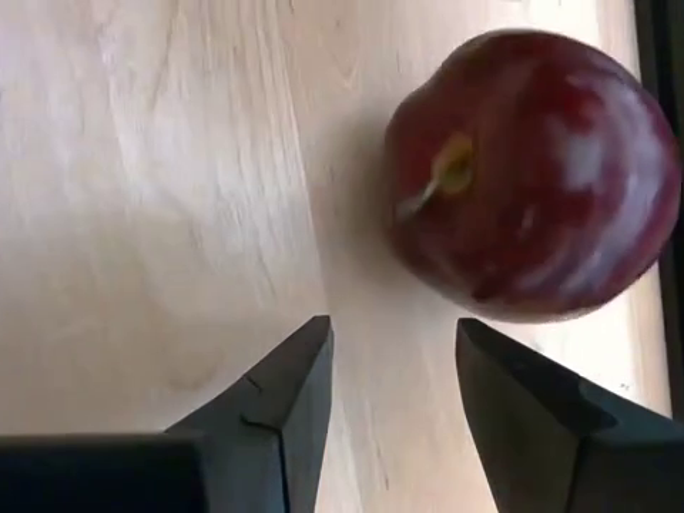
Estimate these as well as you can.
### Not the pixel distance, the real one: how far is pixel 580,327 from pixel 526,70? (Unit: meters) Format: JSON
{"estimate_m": 0.122}

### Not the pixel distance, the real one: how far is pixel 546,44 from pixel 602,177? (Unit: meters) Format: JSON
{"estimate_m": 0.032}

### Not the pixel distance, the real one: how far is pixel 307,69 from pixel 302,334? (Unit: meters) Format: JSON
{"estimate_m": 0.080}

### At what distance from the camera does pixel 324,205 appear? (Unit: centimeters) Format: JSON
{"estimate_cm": 13.7}

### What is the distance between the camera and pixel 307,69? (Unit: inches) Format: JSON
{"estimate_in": 5.3}

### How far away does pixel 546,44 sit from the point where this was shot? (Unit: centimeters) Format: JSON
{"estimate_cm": 10.1}

